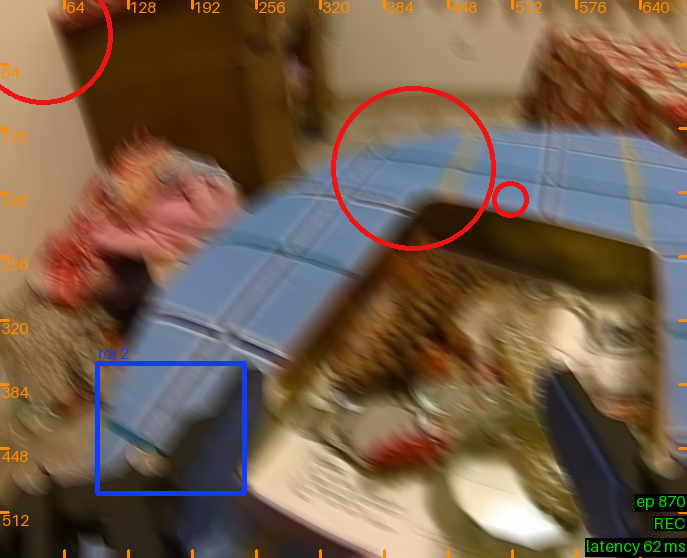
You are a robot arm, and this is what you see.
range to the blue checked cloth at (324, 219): 12.5 in
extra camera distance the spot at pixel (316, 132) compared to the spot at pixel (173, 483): 76.0 in
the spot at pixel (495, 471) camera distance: 6.6 in
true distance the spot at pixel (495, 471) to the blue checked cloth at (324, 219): 8.3 in
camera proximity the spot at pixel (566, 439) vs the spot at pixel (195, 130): the spot at pixel (566, 439)
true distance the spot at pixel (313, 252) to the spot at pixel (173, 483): 8.9 in
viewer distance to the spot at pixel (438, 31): 74.2 in
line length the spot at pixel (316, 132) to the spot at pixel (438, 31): 31.0 in
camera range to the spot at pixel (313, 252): 11.4 in
